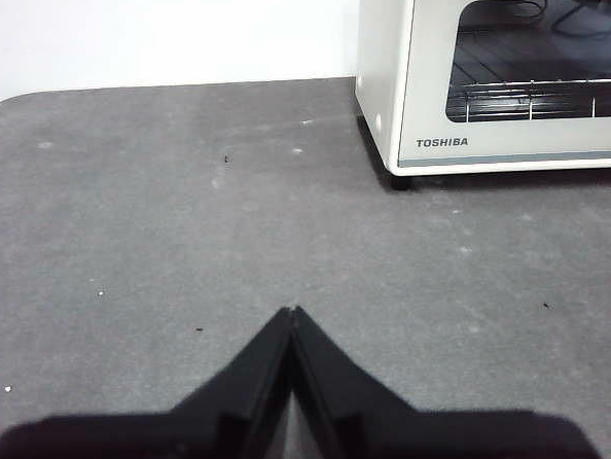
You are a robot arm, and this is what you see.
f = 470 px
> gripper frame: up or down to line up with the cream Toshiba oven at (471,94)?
It's up in the gripper's frame.
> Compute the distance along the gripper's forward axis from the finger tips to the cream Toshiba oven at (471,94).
It's 10.6 inches.
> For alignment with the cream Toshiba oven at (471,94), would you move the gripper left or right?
right
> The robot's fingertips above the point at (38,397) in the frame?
Yes.
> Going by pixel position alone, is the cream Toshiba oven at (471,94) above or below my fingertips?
In the picture, the cream Toshiba oven at (471,94) is above the fingertips.
